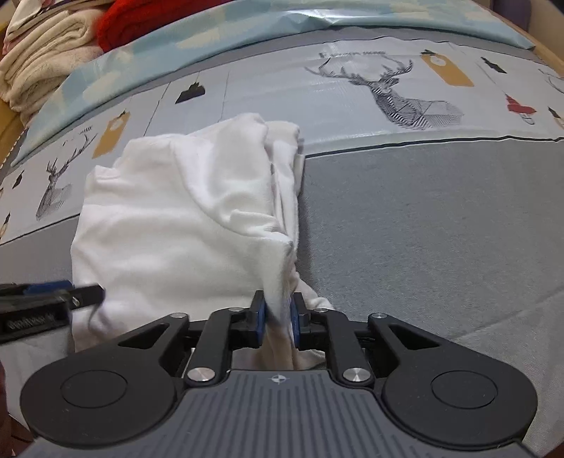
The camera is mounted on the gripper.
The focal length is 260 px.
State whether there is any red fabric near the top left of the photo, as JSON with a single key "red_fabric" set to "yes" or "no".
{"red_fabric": "yes"}
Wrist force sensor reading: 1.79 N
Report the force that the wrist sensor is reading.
The wrist force sensor reads 1.79 N.
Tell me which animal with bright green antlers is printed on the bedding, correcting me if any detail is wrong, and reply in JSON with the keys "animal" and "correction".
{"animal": "deer", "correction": "The antlers are grey, not bright green."}
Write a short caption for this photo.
Gripper over a folded cloth on a bed
depth from camera for the white garment near (183,225)
In centimeters, please. Just the number.
16.9
